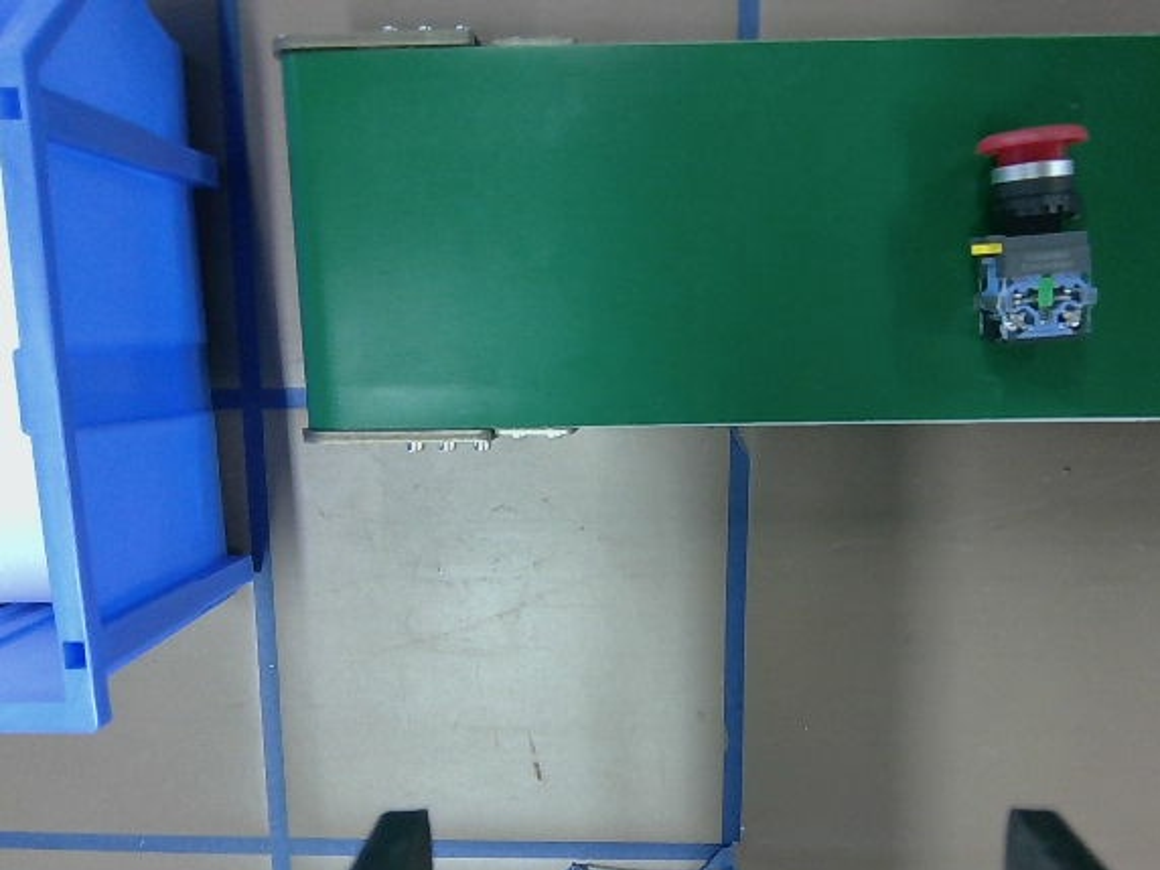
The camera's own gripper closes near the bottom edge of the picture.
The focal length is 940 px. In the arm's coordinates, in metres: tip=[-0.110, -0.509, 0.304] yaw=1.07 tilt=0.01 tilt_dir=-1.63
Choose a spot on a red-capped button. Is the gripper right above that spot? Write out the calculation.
Red-capped button: pixel (1039, 142)
Where the gripper would land: (689, 532)
Gap right in the picture ≈ 0.134 m
Gap up in the picture ≈ 0.162 m
Picture right, in the arm's axes = (cos(yaw), sin(yaw)) = (cos(1.07), sin(1.07)) = (0.480, 0.877)
Picture up, in the arm's axes = (-sin(yaw), cos(yaw)) = (-0.877, 0.480)
Move = gap right × picture right + gap up × picture up = 0.134 × (0.480, 0.877) + 0.162 × (-0.877, 0.480) = (-0.078, 0.195) m
Target = tip + move = (-0.110, -0.509) + (-0.078, 0.195) = (-0.188, -0.314) m
Length of the move = √((-0.078)² + 0.195²) = 0.210 m
Lined up (within 0.02 m)? 0.210 ≥ 0.02, so no
